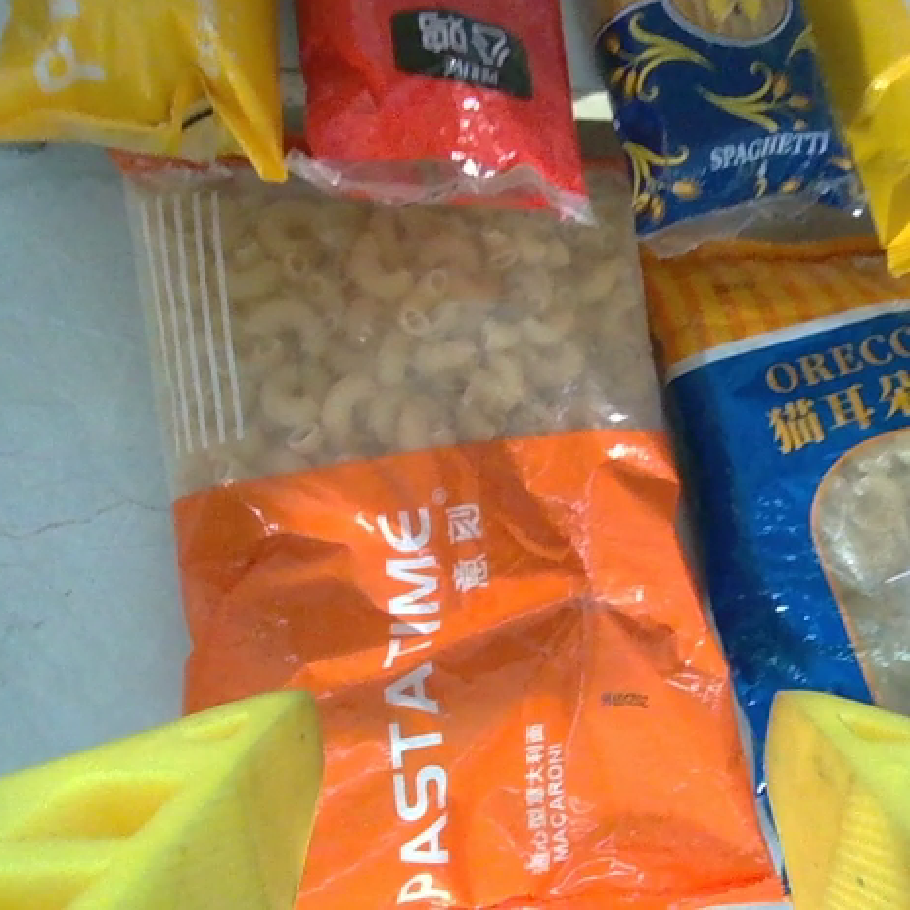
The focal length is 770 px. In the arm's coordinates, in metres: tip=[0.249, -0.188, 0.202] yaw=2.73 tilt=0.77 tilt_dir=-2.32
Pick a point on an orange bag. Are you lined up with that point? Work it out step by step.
Orange bag: at (453, 617)
Where the gripper would land if it went straight down: (390, 684)
Error right in the image ≈ 0.018 m
Error up in the image ≈ 0.020 m
Image right, in the arm's axes = (cos(yaw), sin(yaw)) = (cos(2.73), sin(2.73)) = (-0.916, 0.400)
Image up, in the arm's axes = (-sin(yaw), cos(yaw)) = (-0.400, -0.916)
Move = error right * image right + error up * image up = 0.018 * (-0.916, 0.400) + 0.020 * (-0.400, -0.916) = (-0.024, -0.011) m
Goal = tip + move = (0.249, -0.188) + (-0.024, -0.011) = (0.225, -0.199) m
Distance to move = sqrt((-0.024)^2 + (-0.011)^2) = 0.026 m
Lined up (within 0.02 m)? 0.026 >= 0.02, so no
